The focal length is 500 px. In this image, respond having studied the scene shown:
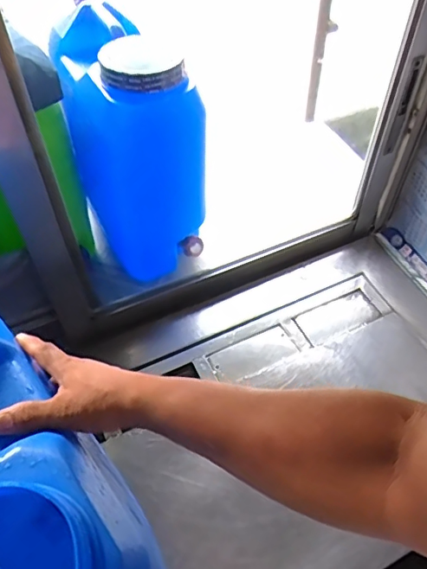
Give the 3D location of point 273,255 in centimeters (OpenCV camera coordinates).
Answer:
(11.3, -5.5, 94.3)

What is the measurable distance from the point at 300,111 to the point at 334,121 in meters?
0.700

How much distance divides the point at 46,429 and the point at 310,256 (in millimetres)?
676

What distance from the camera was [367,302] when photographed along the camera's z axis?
91.4cm

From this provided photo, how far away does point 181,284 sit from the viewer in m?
0.901

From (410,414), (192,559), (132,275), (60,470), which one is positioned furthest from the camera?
(132,275)

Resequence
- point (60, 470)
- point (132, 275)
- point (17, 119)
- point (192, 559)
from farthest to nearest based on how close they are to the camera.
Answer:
point (132, 275), point (192, 559), point (17, 119), point (60, 470)

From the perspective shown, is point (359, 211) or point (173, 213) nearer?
point (173, 213)

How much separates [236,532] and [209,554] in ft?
0.144

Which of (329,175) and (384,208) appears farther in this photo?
(329,175)

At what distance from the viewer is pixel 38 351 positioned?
0.477 metres

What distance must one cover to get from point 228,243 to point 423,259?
824 mm

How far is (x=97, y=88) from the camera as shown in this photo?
711 millimetres

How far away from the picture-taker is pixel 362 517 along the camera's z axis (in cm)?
33.4

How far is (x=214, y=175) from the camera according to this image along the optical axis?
1.603 metres

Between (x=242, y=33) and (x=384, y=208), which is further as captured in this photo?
(x=242, y=33)

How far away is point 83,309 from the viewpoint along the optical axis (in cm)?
83.3

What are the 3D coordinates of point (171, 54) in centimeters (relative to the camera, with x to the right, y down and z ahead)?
(-12.3, -68.3, 146.6)

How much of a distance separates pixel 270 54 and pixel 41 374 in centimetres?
108.5

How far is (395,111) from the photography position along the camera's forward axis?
806 millimetres

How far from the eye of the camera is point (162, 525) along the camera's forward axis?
2.275ft

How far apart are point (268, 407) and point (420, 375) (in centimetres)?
55.4

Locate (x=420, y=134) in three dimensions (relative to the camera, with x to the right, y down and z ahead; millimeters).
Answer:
(357, -259, 837)
